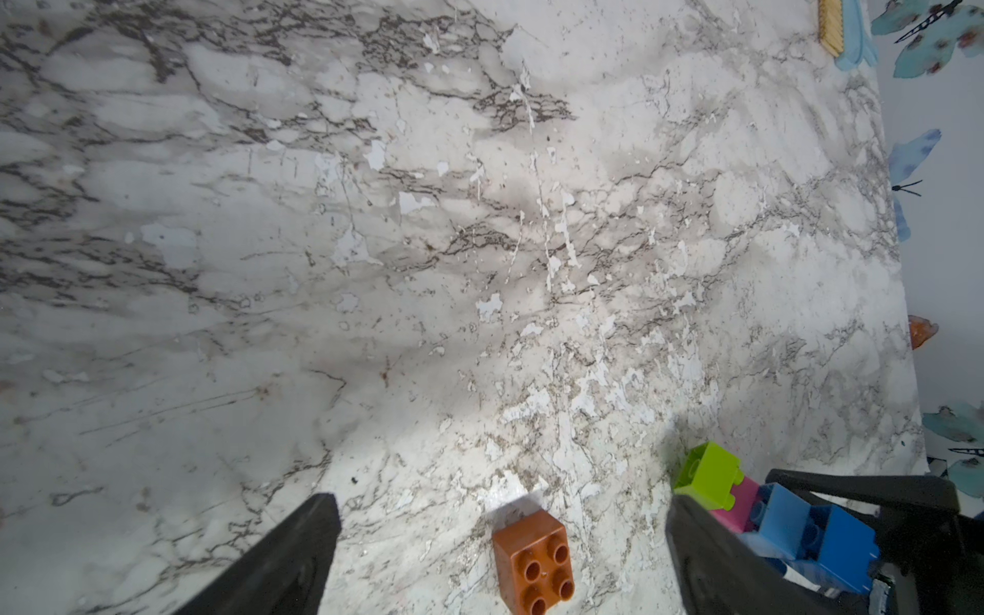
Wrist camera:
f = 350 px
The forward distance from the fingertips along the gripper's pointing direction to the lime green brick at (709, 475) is 2.9 in.
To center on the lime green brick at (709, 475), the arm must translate right.
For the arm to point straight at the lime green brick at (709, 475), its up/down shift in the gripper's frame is 3.0 in down.
